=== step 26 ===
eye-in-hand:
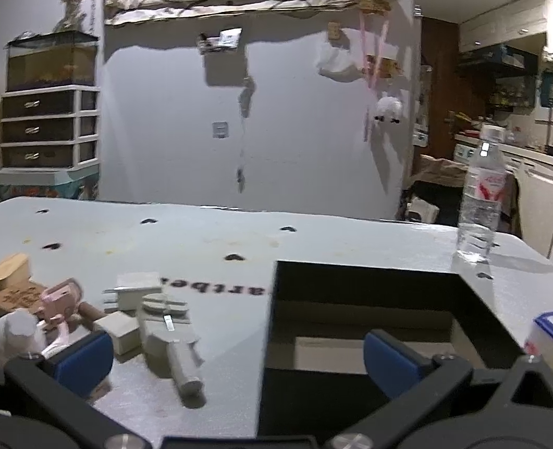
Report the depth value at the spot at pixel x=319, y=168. around 133.1 centimeters
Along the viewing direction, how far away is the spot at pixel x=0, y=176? around 107.2 centimeters
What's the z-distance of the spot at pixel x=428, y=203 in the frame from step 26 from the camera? around 127.1 centimeters
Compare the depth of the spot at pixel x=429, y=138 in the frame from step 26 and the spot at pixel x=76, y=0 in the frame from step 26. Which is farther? the spot at pixel x=429, y=138 in the frame from step 26
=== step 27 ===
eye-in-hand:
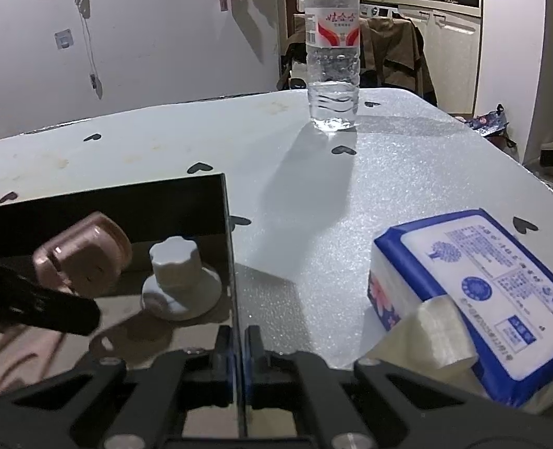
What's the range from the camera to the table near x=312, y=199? around 33.5 centimeters
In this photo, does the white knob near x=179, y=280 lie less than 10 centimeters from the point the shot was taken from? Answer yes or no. no
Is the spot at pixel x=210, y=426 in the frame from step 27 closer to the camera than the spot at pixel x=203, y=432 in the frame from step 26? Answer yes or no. yes
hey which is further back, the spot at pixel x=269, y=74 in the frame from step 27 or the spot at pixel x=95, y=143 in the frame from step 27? the spot at pixel x=269, y=74 in the frame from step 27
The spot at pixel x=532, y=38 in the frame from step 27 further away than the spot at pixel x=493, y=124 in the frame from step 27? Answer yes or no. no
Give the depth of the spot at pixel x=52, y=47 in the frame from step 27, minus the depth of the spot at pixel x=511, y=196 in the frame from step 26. -24.0 centimeters
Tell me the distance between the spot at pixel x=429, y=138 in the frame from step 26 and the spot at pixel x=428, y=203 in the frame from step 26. around 227.3 centimeters
